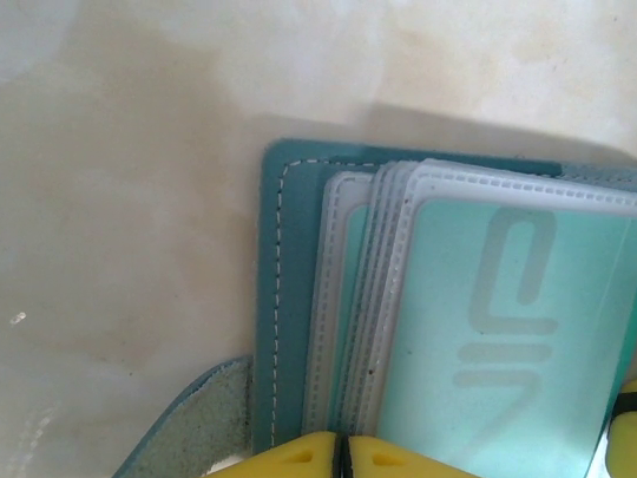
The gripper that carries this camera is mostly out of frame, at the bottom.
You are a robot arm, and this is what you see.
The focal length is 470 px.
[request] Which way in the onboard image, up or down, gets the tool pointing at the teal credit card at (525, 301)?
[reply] For the jaws to point directly at the teal credit card at (525, 301), the camera frame direction is up.
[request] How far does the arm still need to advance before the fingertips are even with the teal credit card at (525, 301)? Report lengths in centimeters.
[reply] In the gripper's forward direction, the gap from the tips to the teal credit card at (525, 301) measures 0.9 centimeters.
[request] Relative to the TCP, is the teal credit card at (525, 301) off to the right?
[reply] yes
